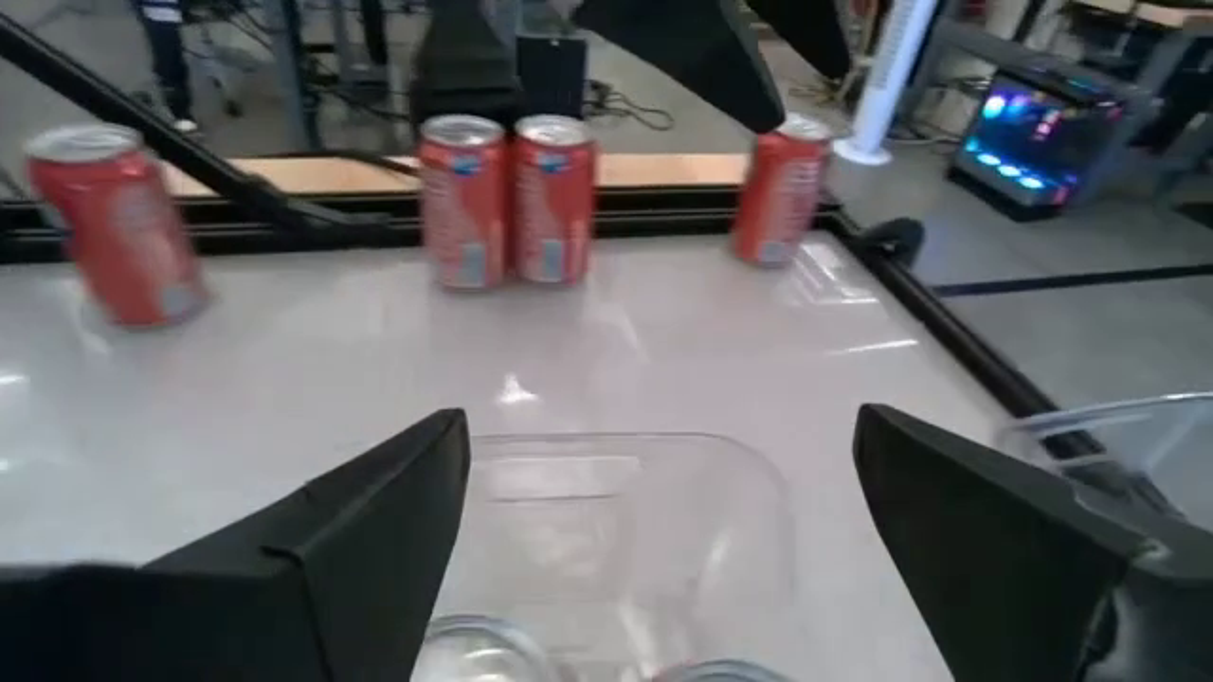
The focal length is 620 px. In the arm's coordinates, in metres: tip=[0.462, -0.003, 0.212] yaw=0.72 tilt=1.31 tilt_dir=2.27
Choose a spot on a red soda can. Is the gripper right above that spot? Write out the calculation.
Red soda can: pixel (465, 163)
Going straight down, the gripper lands: below the picture
Offset right in the picture ≈ -0.103 m
Offset up in the picture ≈ 0.333 m
Picture right, in the arm's axes = (cos(yaw), sin(yaw)) = (cos(0.72), sin(0.72)) = (0.752, 0.659)
Picture up, in the arm's axes = (-sin(yaw), cos(yaw)) = (-0.659, 0.752)
Move = offset right · picture right + offset up · picture up = -0.103 · (0.752, 0.659) + 0.333 · (-0.659, 0.752) = (-0.297, 0.183) m
New position = tip + move = (0.462, -0.003) + (-0.297, 0.183) = (0.165, 0.180) m
Distance to move = √((-0.297)² + 0.183²) = 0.349 m
Lined up (within 0.02 m)? 0.349 ≥ 0.02, so no
